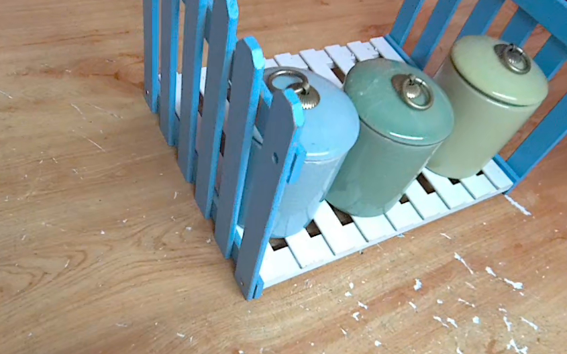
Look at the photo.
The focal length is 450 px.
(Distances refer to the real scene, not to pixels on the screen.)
straight-line distance pixel (x=469, y=216) to pixel (x=23, y=348): 37.4 centimeters
pixel (x=23, y=348) camera distance: 25.3 centimeters
farther object (pixel (x=405, y=180) | pixel (x=469, y=216)): pixel (x=469, y=216)
straight-line distance pixel (x=385, y=346) to pixel (x=174, y=248): 16.7 centimeters
measured distance pixel (x=104, y=131) to pixel (x=206, y=207): 11.6 centimeters
pixel (x=174, y=248) depth estimate: 32.5 centimeters
extra camera distance pixel (x=104, y=131) compared to pixel (x=385, y=346): 5.5 centimeters
